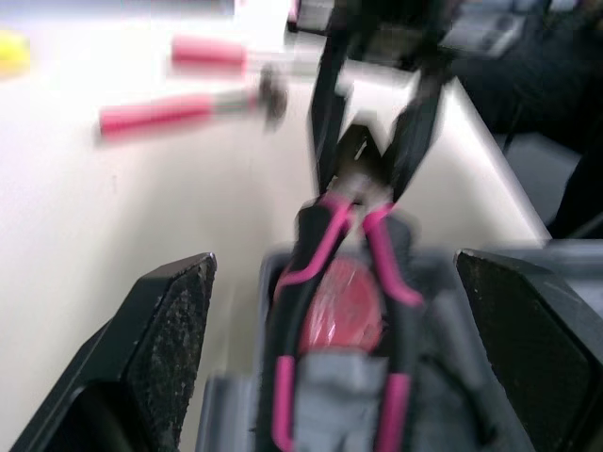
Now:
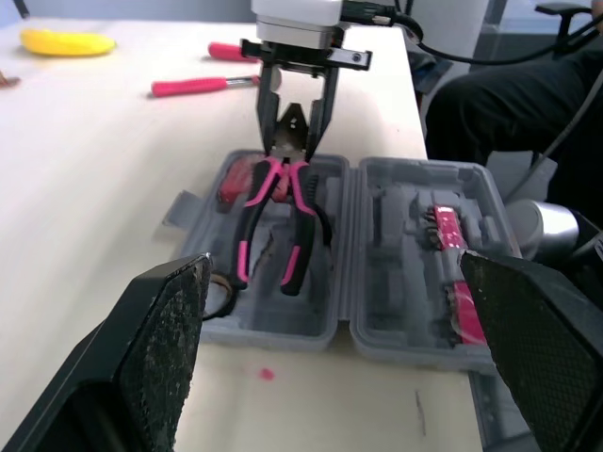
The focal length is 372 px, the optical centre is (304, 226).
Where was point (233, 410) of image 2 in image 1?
out of view
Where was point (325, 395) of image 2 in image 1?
out of view
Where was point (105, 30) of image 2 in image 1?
[11, 24]
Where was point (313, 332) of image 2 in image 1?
out of view
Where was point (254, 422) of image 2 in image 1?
out of view
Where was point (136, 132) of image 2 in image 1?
[86, 208]
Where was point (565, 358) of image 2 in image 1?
on the gripper
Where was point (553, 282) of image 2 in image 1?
on the gripper
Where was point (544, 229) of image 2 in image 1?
out of view
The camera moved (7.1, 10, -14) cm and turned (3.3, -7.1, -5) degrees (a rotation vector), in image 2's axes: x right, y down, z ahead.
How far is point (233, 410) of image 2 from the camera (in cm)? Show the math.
Same point in image 1: out of view, so can't triangulate
Depth ≈ 20.4 cm
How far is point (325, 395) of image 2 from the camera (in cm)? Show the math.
Same point in image 1: out of view, so can't triangulate
Depth ≈ 20.8 cm
